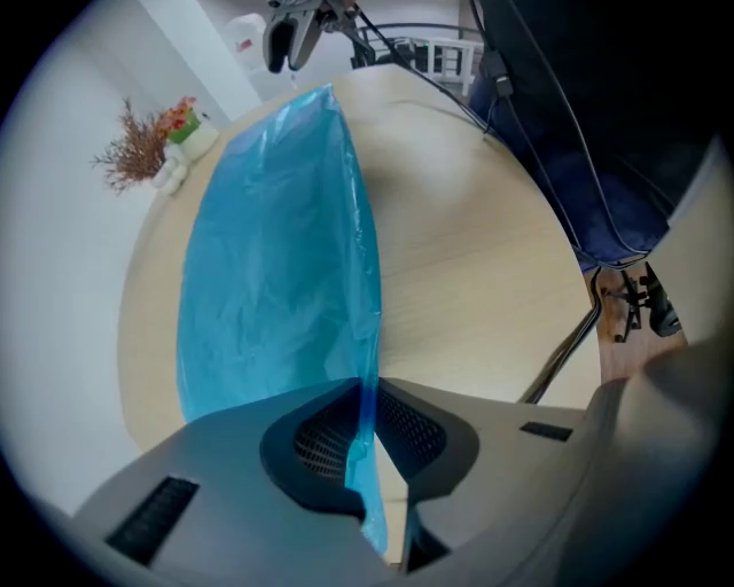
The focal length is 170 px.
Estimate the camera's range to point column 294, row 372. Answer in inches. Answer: Roughly 5.8 inches from the viewpoint.
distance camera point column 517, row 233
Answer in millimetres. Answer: It's roughly 128 millimetres from the lens.
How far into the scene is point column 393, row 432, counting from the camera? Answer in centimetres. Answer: 8.0 centimetres from the camera.
